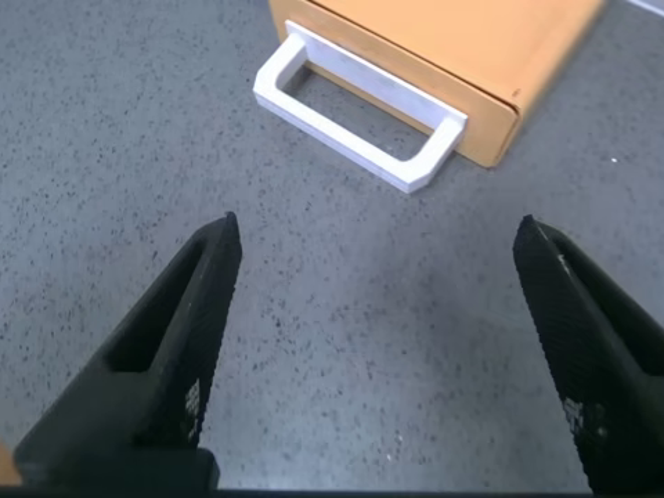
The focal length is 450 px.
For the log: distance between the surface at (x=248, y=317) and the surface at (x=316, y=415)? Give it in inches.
Looks like 3.2 inches.

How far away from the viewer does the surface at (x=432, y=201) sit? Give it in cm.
About 32.8 centimetres from the camera.

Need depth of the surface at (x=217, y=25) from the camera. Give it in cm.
It's 39.9 centimetres away.

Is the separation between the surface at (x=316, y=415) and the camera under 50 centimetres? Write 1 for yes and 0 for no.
1

